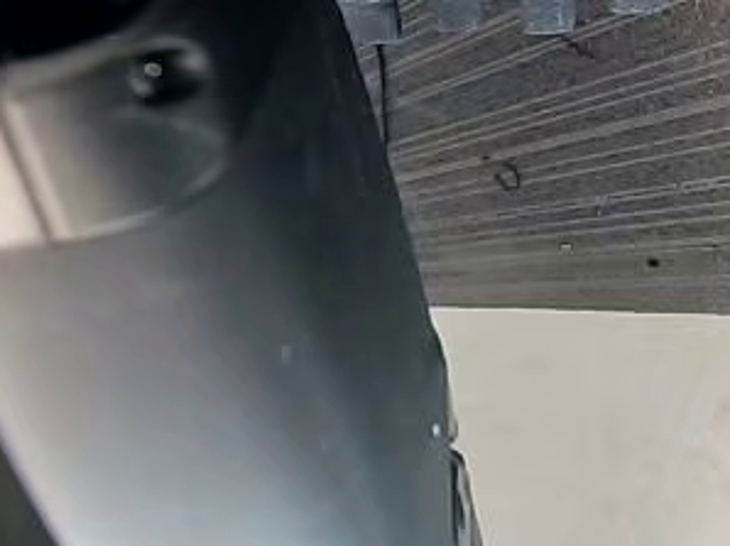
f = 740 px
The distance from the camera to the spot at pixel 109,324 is 6 cm.
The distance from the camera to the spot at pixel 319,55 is 6 cm.
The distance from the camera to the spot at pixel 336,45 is 7 cm.
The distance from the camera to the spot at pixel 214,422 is 6 cm.
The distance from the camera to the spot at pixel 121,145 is 5 cm.
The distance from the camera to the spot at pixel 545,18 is 14 cm.
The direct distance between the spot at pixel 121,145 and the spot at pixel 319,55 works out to 2 cm.
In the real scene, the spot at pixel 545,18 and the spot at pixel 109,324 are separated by 12 cm, point to point.
